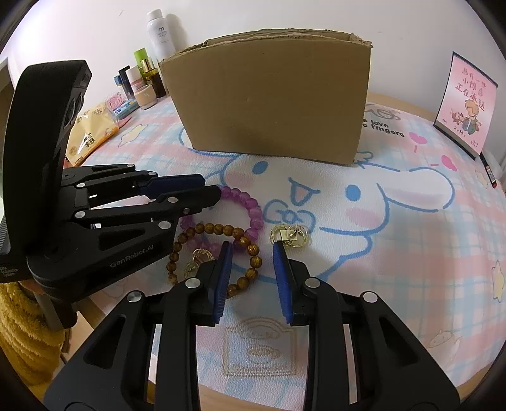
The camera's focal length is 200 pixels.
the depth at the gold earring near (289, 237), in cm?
About 13.3 cm
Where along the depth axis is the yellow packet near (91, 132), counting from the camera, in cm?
About 26.9 cm
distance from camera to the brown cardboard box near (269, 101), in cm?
About 14.0 cm
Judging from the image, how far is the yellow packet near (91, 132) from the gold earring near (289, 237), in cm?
About 40.2 cm
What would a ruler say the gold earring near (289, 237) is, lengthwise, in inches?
About 1.1 in
